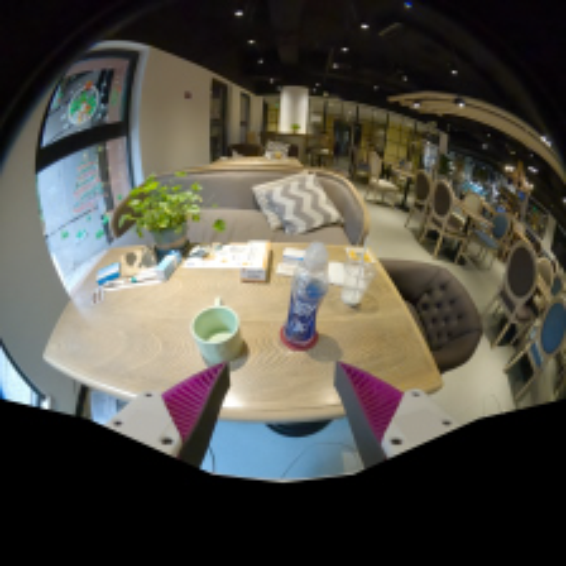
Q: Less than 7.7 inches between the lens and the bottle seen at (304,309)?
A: Nope
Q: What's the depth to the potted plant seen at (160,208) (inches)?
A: It's 24.4 inches away.
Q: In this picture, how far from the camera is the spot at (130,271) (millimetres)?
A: That's 646 millimetres.
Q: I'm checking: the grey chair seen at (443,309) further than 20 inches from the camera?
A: Yep
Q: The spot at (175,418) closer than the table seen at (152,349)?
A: Yep
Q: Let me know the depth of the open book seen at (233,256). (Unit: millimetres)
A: 764 millimetres.
